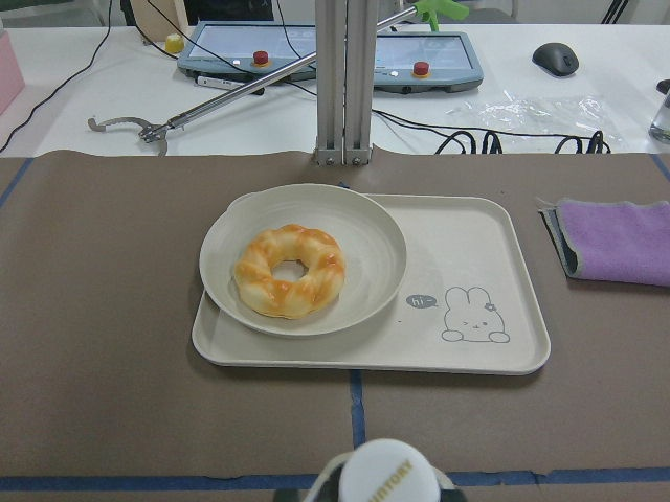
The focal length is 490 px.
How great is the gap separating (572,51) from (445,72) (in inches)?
11.97

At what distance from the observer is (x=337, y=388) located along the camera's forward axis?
0.398 meters

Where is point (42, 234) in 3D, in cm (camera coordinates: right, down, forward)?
(-31.5, -2.0, 52.2)

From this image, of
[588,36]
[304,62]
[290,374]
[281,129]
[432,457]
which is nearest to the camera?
[432,457]

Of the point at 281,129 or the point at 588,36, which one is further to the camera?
the point at 588,36

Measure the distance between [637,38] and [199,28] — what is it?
1020 millimetres

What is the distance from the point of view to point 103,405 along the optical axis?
0.387 m

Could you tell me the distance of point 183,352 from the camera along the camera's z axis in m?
0.421

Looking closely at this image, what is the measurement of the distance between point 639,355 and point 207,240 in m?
0.405

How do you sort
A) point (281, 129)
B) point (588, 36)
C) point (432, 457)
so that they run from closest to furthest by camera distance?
point (432, 457)
point (281, 129)
point (588, 36)

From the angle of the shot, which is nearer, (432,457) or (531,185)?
(432,457)

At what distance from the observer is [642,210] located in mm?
539

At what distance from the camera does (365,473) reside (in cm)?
16.7

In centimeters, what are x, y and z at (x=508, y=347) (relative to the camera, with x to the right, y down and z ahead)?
(15.0, 8.2, 42.4)

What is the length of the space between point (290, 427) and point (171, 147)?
0.598 m

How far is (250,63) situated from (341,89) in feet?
1.671

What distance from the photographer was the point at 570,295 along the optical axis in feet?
1.536

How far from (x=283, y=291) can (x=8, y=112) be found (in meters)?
0.792

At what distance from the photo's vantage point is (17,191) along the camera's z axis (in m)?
0.572

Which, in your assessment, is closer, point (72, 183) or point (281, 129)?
point (72, 183)

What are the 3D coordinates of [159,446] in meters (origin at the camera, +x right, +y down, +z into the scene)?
(-0.132, 0.144, 0.365)

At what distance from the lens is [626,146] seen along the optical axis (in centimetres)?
83.4

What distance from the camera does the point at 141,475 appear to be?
35.0 cm
